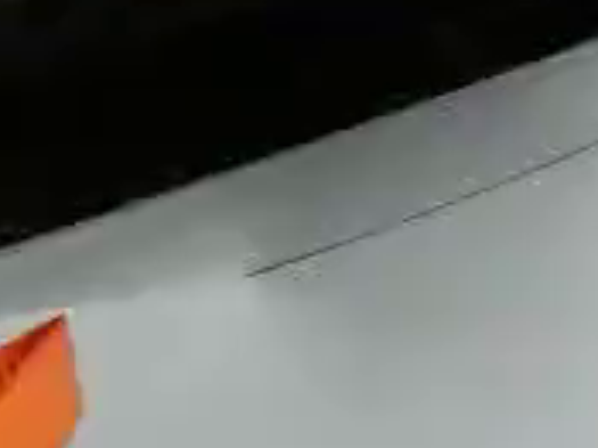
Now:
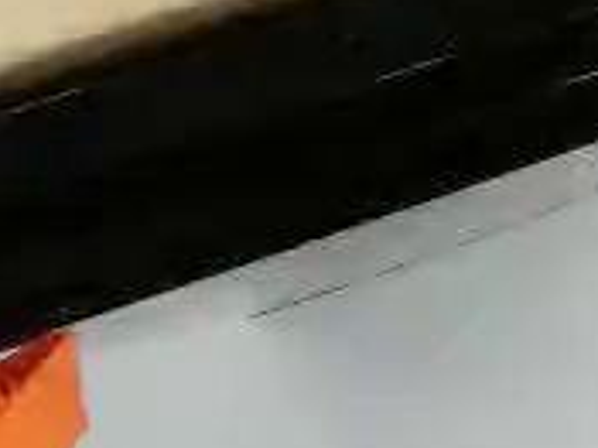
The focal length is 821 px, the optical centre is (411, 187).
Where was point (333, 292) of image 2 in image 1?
[329, 249]
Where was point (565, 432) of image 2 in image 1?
[562, 386]
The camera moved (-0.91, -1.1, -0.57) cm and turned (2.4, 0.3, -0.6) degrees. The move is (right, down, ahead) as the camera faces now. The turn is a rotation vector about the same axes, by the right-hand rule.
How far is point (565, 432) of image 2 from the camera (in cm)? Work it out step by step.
In image 1: (562, 386)
Lens distortion: small
Corrected for the turn = (562, 386) rotated by (-2.4, -0.3, 0.6) degrees = (557, 424)
Disparity in x = 557 − 565 = -8 px, too small to triangulate
Estimated depth ≈ 92.2 cm
